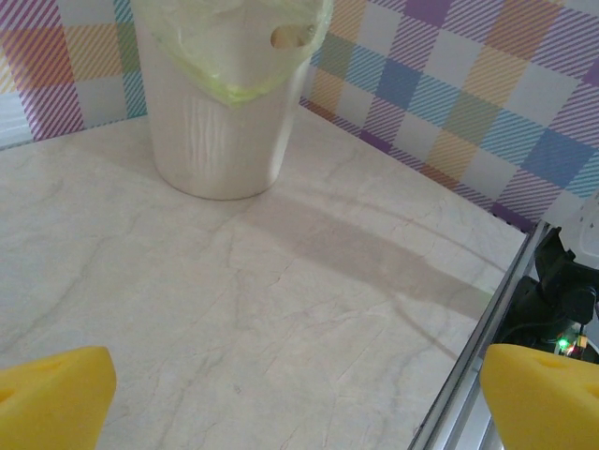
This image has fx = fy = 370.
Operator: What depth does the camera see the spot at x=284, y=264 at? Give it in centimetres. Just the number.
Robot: 51.8
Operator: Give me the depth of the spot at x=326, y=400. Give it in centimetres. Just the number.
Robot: 38.8
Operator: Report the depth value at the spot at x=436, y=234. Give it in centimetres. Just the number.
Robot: 63.8
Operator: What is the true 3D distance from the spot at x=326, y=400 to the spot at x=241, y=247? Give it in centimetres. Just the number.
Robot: 23.3
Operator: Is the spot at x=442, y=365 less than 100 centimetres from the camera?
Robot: yes
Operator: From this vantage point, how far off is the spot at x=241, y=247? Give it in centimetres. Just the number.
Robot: 52.5
